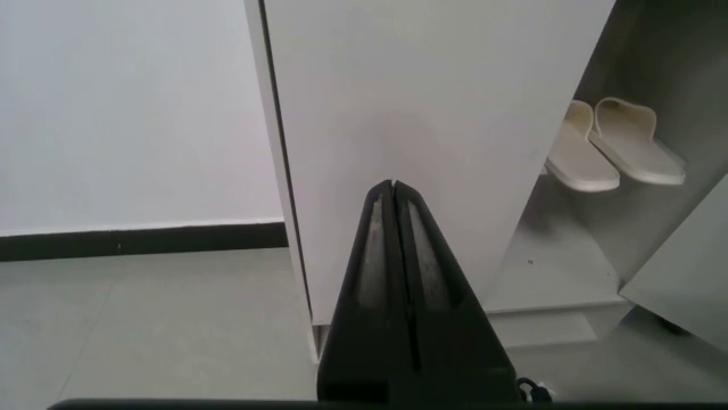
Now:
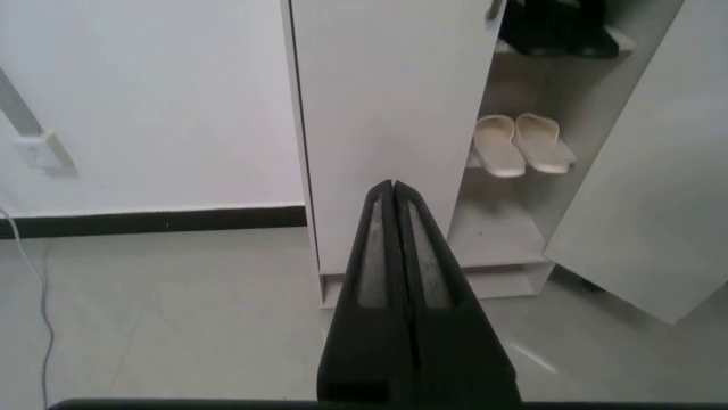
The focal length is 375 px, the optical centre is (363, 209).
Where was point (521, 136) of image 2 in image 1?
[601, 131]
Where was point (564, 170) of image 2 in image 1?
[680, 180]
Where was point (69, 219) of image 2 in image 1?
out of view
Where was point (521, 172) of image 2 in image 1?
[615, 183]
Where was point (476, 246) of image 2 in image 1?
[525, 281]
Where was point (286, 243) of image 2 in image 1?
[271, 270]
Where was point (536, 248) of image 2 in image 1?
[608, 286]
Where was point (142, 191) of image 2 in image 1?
[82, 205]
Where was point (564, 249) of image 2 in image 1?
[657, 291]
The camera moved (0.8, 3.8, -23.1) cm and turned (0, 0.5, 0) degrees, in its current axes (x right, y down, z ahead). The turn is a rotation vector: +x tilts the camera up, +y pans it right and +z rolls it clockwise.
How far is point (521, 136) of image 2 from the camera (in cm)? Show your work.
In image 1: (601, 131)
Lens distortion: small
With the camera's turn undone = (601, 131) rotated by (0, -0.5, 0) degrees = (596, 131)
Parallax in x = 596 − 521 = 75 px
Pixels from centre = 596 − 363 = 233 px
Depth = (focal length × move right − pixels from centre × move ahead) / parallax = (375 × 0.8 − 233 × (-23.1)) / 75 = (300 − (-5382.3)) / 75 = 5682.3 / 75 = 75.8 cm
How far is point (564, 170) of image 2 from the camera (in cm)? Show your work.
In image 1: (680, 180)
Lens distortion: small
With the camera's turn undone = (680, 180) rotated by (0, -0.5, 0) degrees = (674, 180)
Parallax in x = 674 − 564 = 110 px
Pixels from centre = 674 − 363 = 311 px
Depth = (focal length × move right − pixels from centre × move ahead) / parallax = (375 × 0.8 − 311 × (-23.1)) / 110 = (300 − (-7184.1)) / 110 = 7484.1 / 110 = 68.0 cm
